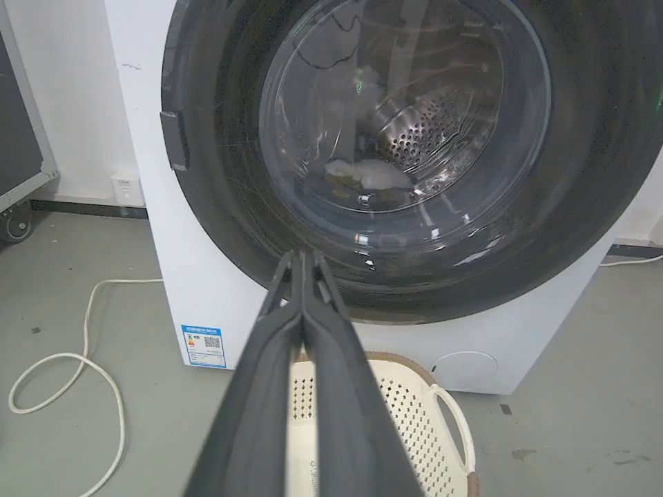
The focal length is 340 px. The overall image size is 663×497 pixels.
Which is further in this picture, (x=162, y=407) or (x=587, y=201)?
(x=162, y=407)

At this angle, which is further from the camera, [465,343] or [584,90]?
[465,343]

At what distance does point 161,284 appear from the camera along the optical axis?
33.32 inches

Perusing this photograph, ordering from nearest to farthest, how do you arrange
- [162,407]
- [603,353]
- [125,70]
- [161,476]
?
[125,70] → [161,476] → [162,407] → [603,353]

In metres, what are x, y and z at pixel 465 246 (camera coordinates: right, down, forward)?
(0.162, -0.002, 0.421)

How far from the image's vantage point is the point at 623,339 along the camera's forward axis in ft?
2.695

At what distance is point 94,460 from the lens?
504 millimetres

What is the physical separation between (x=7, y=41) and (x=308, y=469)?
46.84 inches

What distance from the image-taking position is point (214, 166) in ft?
1.217

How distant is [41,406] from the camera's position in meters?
0.560

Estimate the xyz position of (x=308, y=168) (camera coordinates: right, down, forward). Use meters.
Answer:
(-0.030, -0.101, 0.427)

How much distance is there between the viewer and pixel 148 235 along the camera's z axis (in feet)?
3.344

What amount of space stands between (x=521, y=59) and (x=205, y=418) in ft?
2.232

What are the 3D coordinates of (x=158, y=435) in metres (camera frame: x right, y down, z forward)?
(-0.289, 0.315, 0.544)

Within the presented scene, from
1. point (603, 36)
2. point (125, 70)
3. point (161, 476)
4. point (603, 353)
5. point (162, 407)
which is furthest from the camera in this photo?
point (603, 353)

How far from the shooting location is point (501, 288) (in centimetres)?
42.7

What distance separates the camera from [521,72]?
13.73 inches

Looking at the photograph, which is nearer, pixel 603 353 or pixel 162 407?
pixel 162 407

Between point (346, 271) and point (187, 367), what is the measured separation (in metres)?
0.428

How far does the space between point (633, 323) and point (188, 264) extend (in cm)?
104.7

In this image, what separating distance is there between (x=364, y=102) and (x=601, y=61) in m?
0.218

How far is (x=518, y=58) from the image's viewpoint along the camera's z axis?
13.40 inches

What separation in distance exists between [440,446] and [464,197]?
0.337 meters
